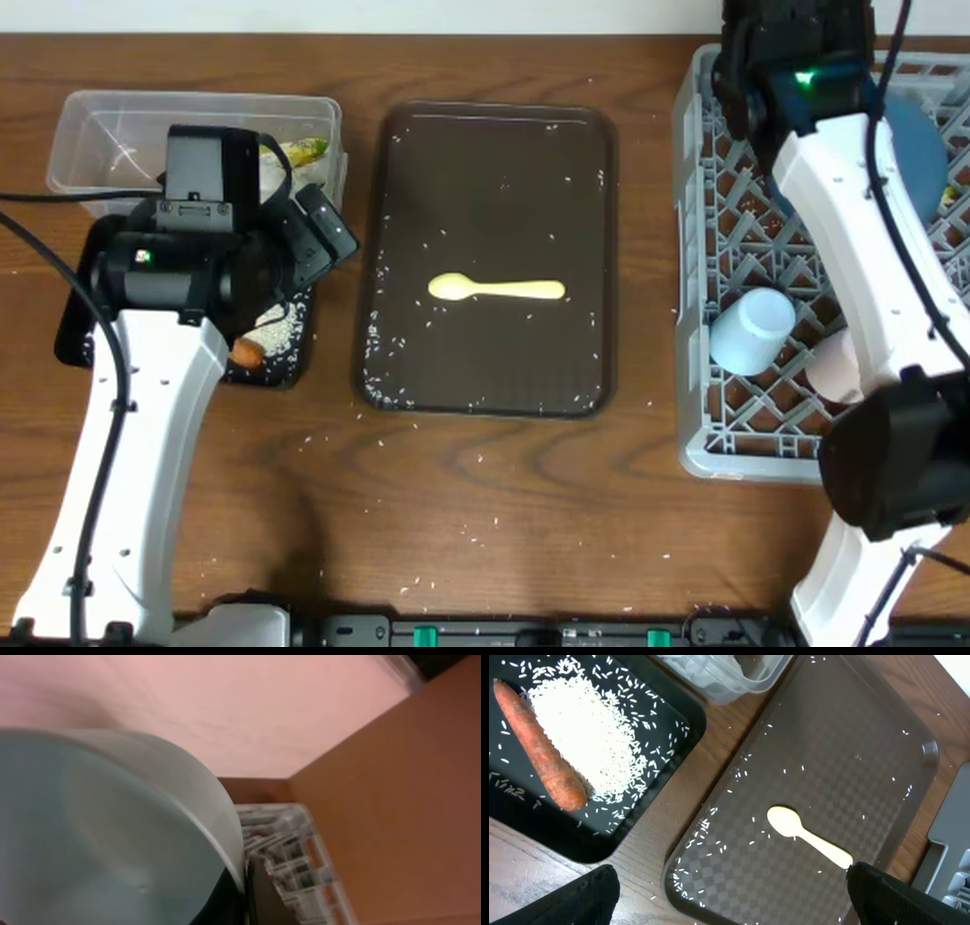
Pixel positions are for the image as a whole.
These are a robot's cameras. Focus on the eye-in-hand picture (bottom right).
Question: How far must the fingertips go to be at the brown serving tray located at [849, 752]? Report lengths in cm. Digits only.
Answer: 32.2

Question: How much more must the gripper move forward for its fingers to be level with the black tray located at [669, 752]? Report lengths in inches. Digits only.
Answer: 7.6

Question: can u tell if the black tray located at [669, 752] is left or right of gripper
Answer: left

